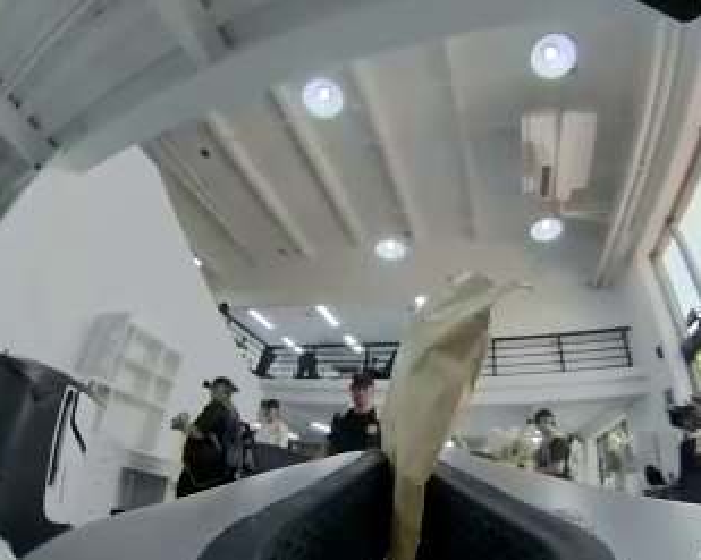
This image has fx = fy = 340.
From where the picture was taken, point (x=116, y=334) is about 2.9 m away.
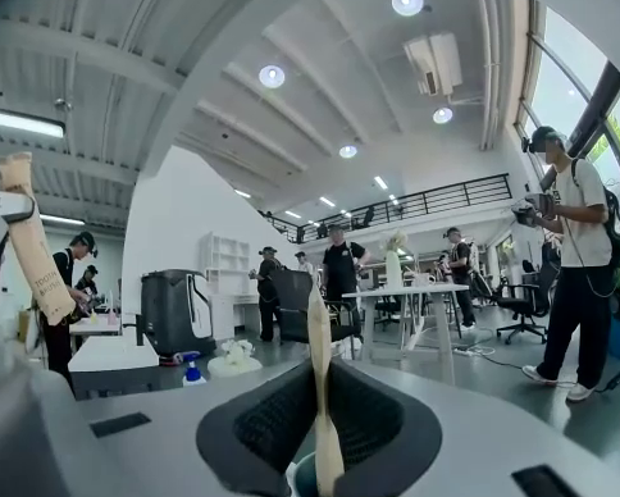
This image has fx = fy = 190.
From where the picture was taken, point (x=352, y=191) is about 7.7 m away.
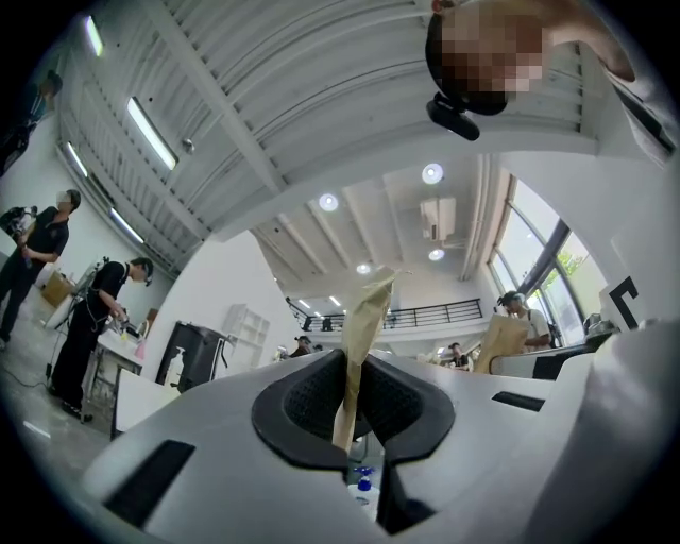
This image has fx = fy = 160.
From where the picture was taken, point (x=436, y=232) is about 4.5 m away.
